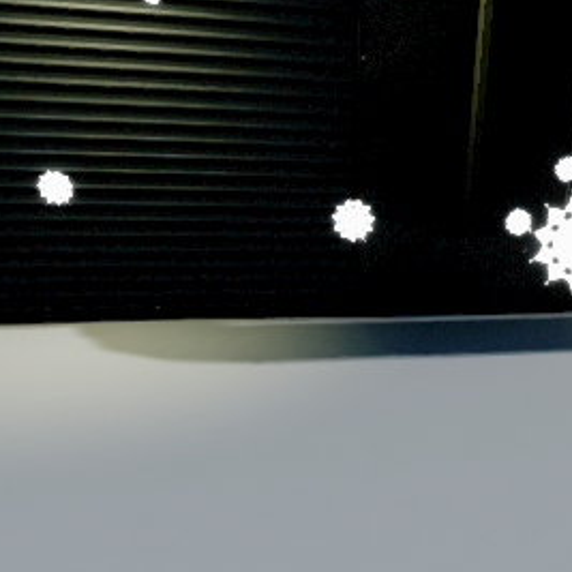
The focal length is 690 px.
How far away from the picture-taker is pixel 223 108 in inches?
267

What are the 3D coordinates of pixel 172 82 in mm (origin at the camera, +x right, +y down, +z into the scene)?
(-885, -1630, 6710)

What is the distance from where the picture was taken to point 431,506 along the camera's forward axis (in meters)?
3.36

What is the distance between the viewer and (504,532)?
10.2 ft

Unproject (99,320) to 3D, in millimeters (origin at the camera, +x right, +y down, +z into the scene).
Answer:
(-1731, 416, 7129)

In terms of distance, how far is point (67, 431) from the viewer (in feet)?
14.4

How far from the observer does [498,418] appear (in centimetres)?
439

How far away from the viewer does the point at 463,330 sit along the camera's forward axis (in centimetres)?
629

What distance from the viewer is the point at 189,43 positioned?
6.65 m

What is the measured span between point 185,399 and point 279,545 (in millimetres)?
1902

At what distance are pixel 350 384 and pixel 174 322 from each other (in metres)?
2.17

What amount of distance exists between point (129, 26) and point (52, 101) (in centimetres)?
90

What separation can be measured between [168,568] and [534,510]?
1.83 m

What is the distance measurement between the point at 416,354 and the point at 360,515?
2.56 metres

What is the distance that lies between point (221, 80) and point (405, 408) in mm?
3544

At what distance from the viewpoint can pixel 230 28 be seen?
21.8 feet

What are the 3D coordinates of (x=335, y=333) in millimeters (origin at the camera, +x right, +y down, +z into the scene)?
(465, 457, 6251)

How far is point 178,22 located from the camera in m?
6.61
